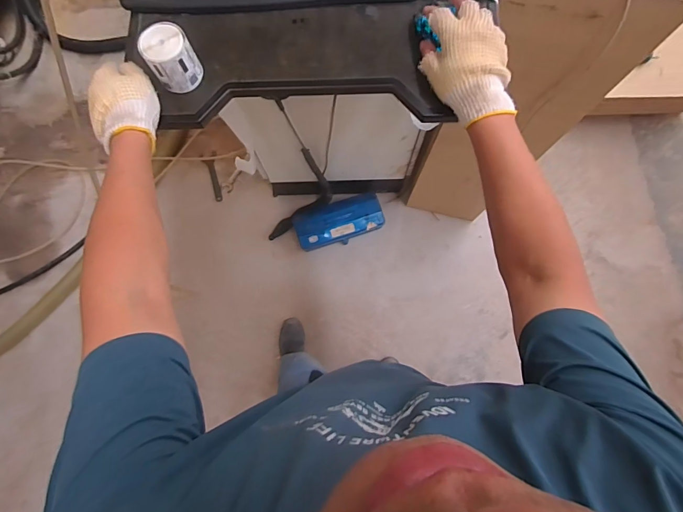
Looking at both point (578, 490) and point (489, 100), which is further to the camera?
point (489, 100)

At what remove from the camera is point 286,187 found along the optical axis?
63.61 inches

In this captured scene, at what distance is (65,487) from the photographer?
0.829 feet

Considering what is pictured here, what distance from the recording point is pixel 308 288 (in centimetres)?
156.2

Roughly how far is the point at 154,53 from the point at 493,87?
0.435m

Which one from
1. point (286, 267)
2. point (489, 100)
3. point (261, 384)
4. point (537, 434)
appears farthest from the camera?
point (286, 267)

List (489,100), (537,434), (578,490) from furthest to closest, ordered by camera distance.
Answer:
(489,100)
(537,434)
(578,490)

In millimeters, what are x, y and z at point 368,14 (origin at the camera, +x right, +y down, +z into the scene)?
(41, -356, 562)

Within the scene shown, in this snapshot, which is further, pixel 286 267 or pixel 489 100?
pixel 286 267

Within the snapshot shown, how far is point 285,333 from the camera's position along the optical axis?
1.516 meters

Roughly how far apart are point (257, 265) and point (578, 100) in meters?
1.222

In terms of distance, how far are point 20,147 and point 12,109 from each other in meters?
0.169

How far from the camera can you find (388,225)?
163.9 cm

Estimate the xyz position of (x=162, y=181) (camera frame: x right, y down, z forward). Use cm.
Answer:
(-78.7, -32.8, 167.4)

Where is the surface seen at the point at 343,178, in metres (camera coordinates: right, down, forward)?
(0.007, -0.307, 1.513)

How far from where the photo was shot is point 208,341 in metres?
1.512

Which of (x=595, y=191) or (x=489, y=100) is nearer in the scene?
(x=489, y=100)

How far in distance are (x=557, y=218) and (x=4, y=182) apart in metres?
2.167

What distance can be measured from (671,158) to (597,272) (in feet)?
2.029

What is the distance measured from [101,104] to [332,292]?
114.6 cm

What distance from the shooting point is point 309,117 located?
1100 mm

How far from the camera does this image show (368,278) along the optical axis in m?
1.531

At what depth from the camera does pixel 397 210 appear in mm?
1632
